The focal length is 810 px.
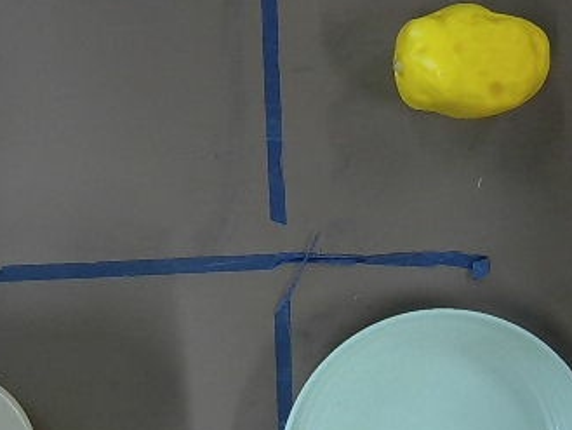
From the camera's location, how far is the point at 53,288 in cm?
49.6

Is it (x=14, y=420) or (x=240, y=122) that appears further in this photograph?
(x=240, y=122)

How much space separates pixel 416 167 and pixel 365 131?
0.129 feet

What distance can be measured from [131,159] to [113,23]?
0.085 m

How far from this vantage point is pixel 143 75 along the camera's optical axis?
1.633 feet

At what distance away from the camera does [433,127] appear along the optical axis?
518 millimetres

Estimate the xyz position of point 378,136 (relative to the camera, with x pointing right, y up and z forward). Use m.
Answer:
(0.058, 0.049, 0.515)

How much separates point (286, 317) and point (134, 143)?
0.145 metres

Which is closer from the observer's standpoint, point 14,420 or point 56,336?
point 14,420

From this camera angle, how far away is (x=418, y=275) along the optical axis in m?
0.521

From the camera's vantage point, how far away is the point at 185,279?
0.505 metres

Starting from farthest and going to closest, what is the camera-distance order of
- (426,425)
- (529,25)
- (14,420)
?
1. (426,425)
2. (529,25)
3. (14,420)

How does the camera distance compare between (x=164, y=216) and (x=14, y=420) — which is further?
(x=164, y=216)

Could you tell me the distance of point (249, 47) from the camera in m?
0.504

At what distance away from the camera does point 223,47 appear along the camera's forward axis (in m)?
0.502

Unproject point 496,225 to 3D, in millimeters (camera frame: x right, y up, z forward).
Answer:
(132, -6, 525)

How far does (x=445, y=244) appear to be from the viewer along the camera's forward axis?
52.2cm

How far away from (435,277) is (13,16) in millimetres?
311

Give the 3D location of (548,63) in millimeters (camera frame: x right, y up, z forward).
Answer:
(154, 89, 490)

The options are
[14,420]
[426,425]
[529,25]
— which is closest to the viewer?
[14,420]

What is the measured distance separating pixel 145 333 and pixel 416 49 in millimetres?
237

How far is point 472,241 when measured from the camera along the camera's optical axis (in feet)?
1.718

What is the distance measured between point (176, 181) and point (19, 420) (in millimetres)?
169
